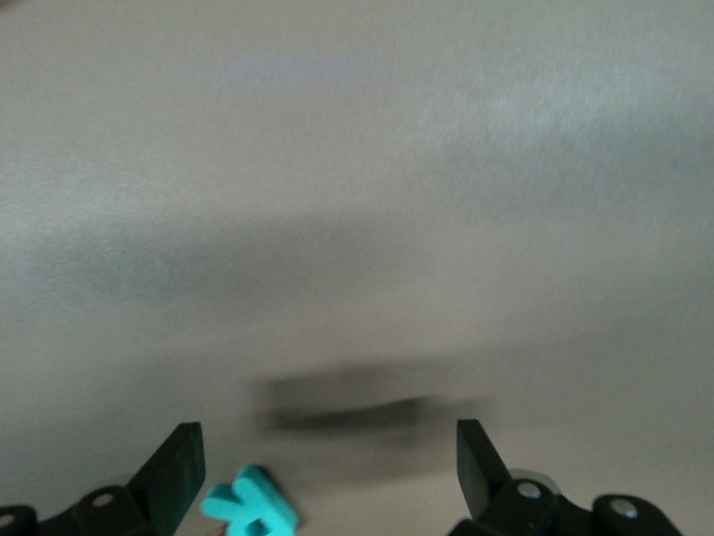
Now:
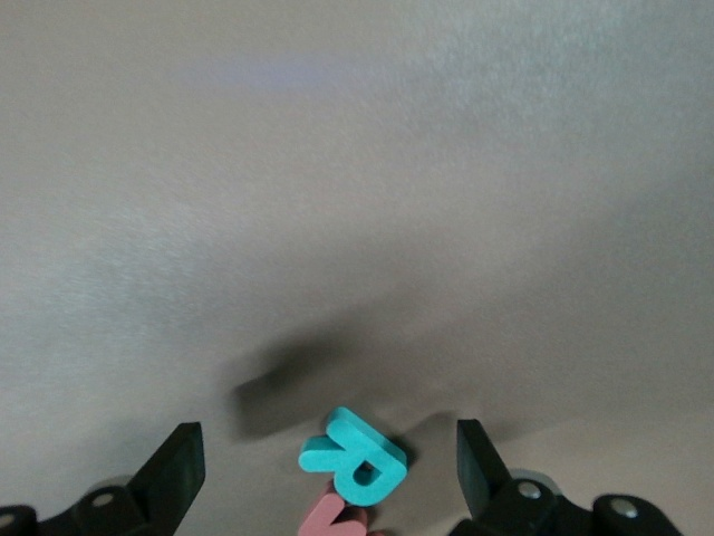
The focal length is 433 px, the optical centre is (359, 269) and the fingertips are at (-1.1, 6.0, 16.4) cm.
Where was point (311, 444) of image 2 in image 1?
[217, 493]
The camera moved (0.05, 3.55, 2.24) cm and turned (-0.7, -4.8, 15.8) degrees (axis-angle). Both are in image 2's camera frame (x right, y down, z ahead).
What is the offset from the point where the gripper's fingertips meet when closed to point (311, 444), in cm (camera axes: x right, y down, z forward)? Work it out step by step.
Same point in image 1: (217, 493)
Lens distortion: small
Corrected for the turn = (217, 493) rotated by (0.7, 4.8, -15.8) degrees = (320, 507)
Disparity in y = 507 - 444 = 63 px
Pixels from centre = 507 - 269 = 238 px
Depth = (focal length * move down - pixels from centre * move ahead) / disparity = (433 * 3.55 - 238 * 2.24) / 63 = (1537.15 - 533.12) / 63 = 1004.03 / 63 = 15.9 cm
Right of the camera = (x - centre x) * depth / focal length = (311 - 359) * 15.9 / 433 = -1.8 cm
Down from the camera = (y - centre y) * depth / focal length = (444 - 269) * 15.9 / 433 = 6.4 cm
From the fingertips = (right, down, depth) - fingertips = (-1.8, 6.4, 15.9) - (-1.1, 6.0, 16.4) = (-0.7, 0.4, -0.5) cm
Would the fingertips close on that exact spot? yes
